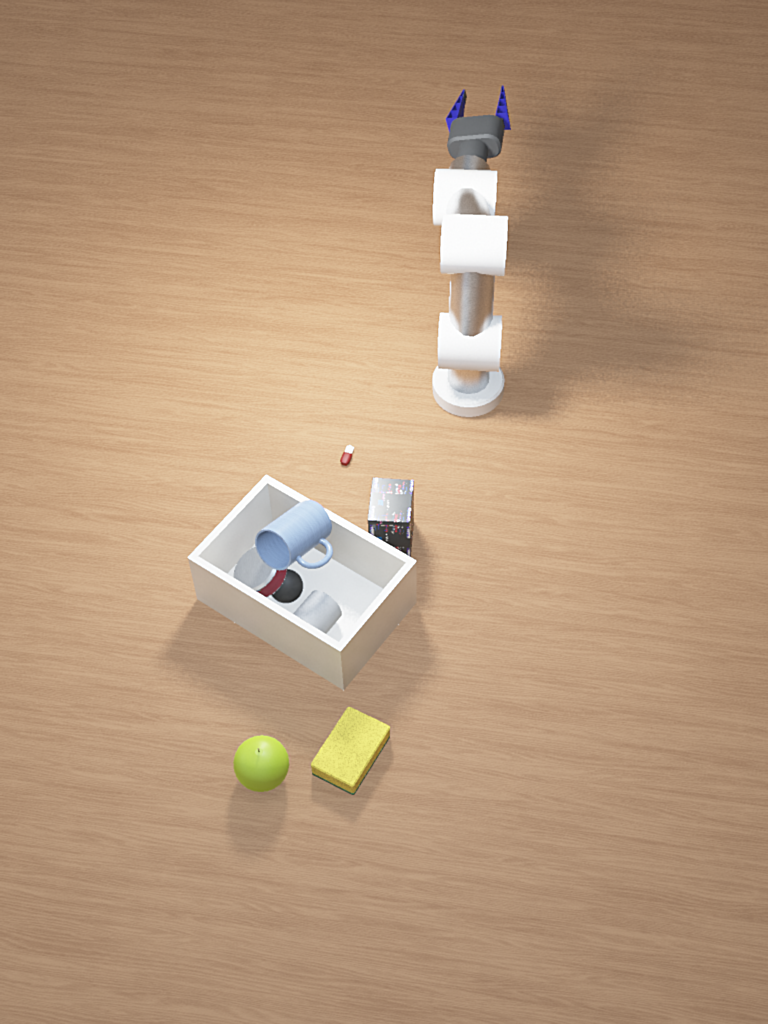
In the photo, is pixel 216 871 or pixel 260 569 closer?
pixel 216 871

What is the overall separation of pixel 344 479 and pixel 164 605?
1.271ft

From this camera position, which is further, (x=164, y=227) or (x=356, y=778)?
(x=164, y=227)

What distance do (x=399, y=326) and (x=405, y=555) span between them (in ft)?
2.025

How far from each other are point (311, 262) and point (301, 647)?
90.8cm

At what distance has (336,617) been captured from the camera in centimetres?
239.0

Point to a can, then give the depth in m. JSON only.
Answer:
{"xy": [258, 574], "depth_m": 2.391}

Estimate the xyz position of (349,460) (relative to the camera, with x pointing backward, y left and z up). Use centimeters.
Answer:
(-261.6, 6.0, 9.0)

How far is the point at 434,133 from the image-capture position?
3.140 m

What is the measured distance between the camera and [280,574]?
2.392 m

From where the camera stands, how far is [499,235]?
246.0cm

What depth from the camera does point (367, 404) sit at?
2.704m

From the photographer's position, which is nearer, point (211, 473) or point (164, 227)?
point (211, 473)

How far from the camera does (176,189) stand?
120.27 inches

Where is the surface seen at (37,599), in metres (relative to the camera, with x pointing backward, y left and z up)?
(-2.470, 0.571, -0.144)

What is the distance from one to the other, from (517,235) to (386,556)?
2.889ft

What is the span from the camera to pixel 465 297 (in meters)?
2.525

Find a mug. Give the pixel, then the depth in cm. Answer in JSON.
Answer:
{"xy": [295, 537], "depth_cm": 234.3}

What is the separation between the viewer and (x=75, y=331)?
2826 mm
